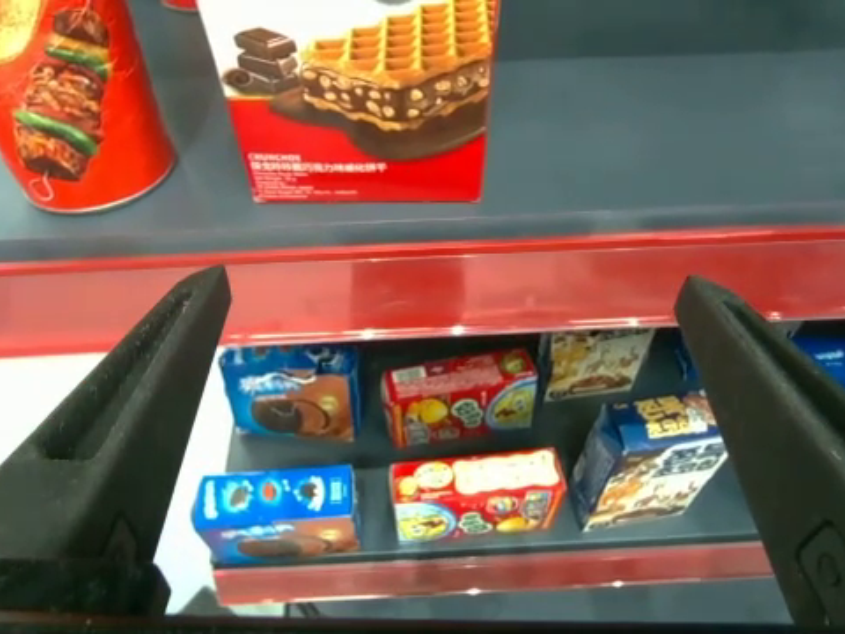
### Pick the farther one: the can @ (x=41, y=62) or the orange box @ (x=467, y=495).
The orange box.

### From where this photo was taken, how far away is the wafer box @ (x=358, y=78) in cm?
19 centimeters.

### How long is the orange box @ (x=467, y=495), measured along its longest visible side in cm?
14 centimeters.

